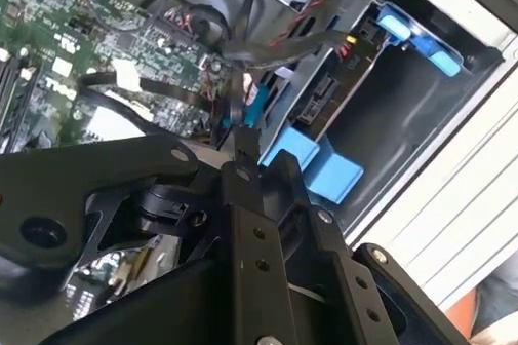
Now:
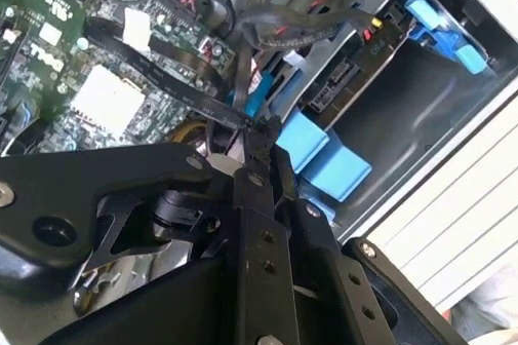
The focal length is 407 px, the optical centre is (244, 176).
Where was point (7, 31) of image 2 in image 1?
[23, 70]
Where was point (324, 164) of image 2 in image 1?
[318, 171]
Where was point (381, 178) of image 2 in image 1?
[374, 178]
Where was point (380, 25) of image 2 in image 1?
[354, 41]
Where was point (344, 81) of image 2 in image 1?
[328, 94]
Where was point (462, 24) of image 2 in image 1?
[432, 31]
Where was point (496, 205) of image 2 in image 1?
[508, 186]
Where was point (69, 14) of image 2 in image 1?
[77, 47]
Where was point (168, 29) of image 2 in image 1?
[168, 51]
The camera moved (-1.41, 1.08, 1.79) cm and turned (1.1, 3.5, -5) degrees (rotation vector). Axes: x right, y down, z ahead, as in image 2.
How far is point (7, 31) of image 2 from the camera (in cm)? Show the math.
Same point in image 1: (23, 70)
Lens distortion: small
With the camera's turn undone = (23, 70) rotated by (-1.1, -3.5, 5) degrees = (1, 54)
Parallax in y = 54 - 31 = 23 px
Pixels from centre = 54 - 176 = -122 px
Depth = (focal length × move down - pixels from centre × move ahead) / parallax = (407 × 1.08 - (-122) × 1.79) / 23 = (439.56 - (-218.38)) / 23 = 657.94 / 23 = 28.6 cm
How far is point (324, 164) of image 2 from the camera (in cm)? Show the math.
Same point in image 1: (318, 171)
Lens distortion: small
With the camera's turn undone = (318, 171) rotated by (-1.1, -3.5, 5) degrees = (292, 184)
Parallax in x = 292 - 324 = -32 px
Pixels from centre = 292 - 244 = 48 px
Depth = (focal length × move right - pixels from centre × move ahead) / parallax = (407 × (-1.41) - 48 × 1.79) / (-32) = (-573.87 - 85.92) / (-32) = -659.79 / (-32) = 20.6 cm
